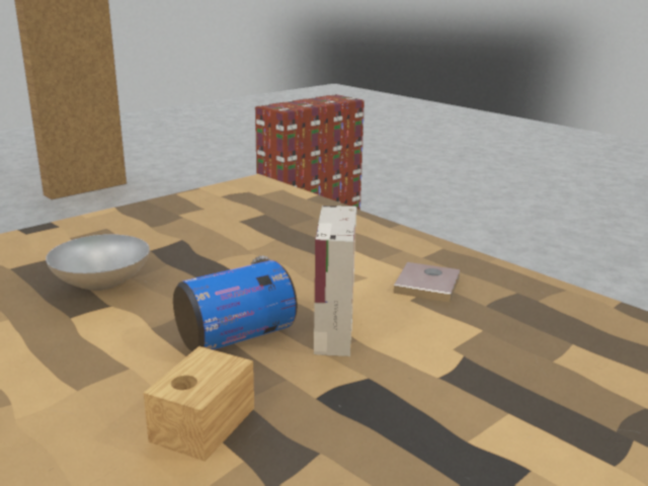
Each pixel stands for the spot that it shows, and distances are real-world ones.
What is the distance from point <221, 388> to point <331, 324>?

0.158 m

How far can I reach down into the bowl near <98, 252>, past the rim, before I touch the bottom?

0.036 m

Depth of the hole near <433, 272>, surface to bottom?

0.007 m

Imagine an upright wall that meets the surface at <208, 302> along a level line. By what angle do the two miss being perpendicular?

44 deg

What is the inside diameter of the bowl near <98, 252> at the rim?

0.117 m

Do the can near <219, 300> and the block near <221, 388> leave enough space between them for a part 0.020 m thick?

yes

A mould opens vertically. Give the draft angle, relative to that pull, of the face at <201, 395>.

90 deg

